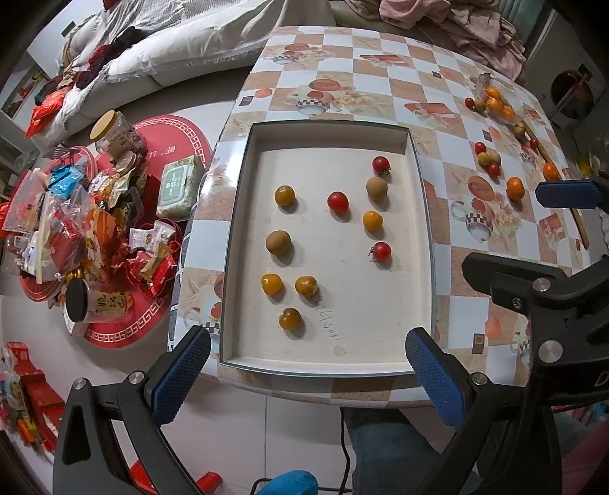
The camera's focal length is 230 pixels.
- 46 cm — is the point at [451, 174] closer than that to the camera? (Y/N)
- Y
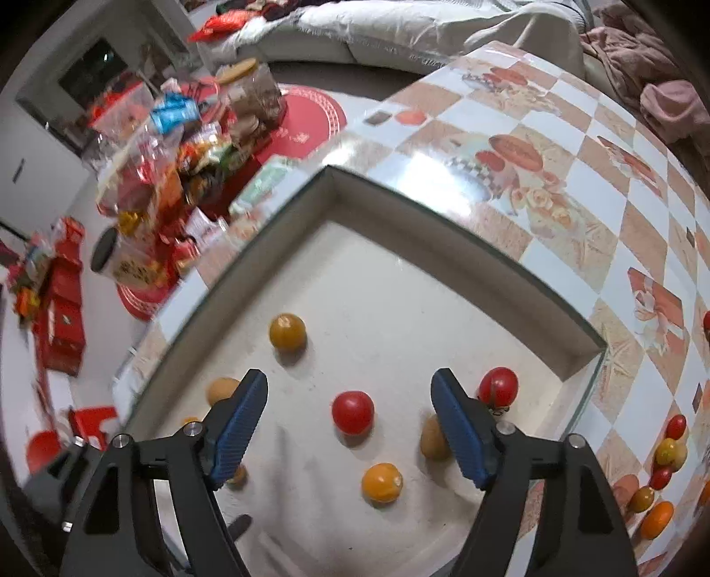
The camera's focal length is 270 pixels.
- 22 cm — is the point at [276, 115] closer than that to the camera? (Y/N)
- N
